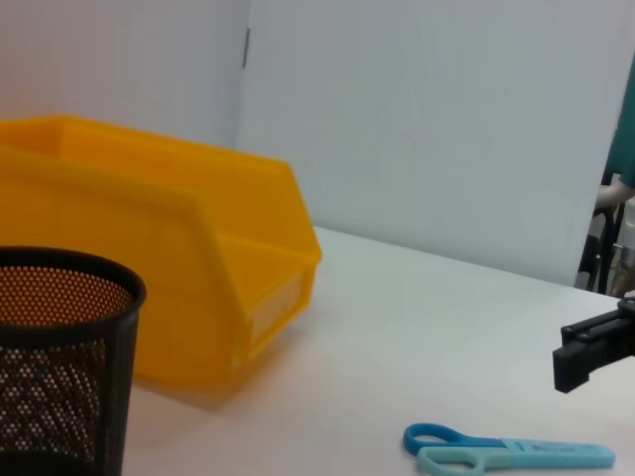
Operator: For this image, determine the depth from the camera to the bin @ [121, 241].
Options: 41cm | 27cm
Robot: 41cm
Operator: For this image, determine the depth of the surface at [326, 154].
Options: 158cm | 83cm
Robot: 83cm
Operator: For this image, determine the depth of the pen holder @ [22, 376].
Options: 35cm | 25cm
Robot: 25cm
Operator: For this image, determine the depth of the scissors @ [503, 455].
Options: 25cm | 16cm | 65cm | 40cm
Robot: 40cm
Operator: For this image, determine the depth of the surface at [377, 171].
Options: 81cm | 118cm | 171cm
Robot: 81cm
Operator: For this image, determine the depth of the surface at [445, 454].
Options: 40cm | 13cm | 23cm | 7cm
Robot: 40cm
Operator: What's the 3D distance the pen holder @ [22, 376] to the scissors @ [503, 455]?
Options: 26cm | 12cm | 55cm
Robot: 26cm
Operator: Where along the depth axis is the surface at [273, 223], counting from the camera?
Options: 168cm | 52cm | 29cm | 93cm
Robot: 52cm
